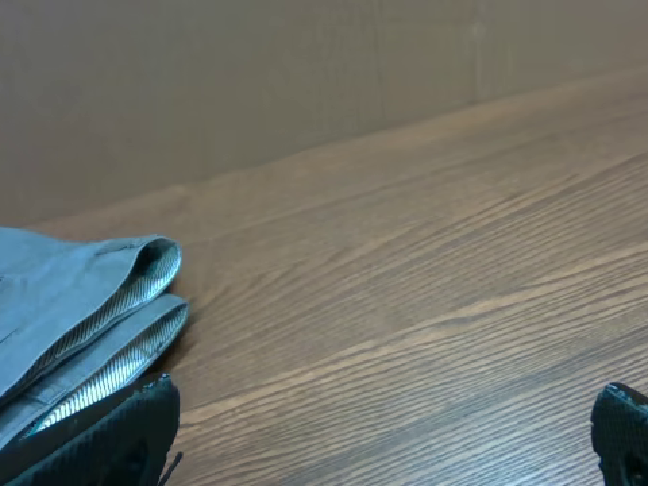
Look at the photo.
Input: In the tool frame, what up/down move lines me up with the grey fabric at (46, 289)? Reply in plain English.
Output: Move 7.7 cm down.
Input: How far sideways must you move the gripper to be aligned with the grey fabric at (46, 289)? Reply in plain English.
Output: That's 22.0 cm to the left.
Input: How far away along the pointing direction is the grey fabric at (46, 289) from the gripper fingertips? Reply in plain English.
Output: Still 16.6 cm.
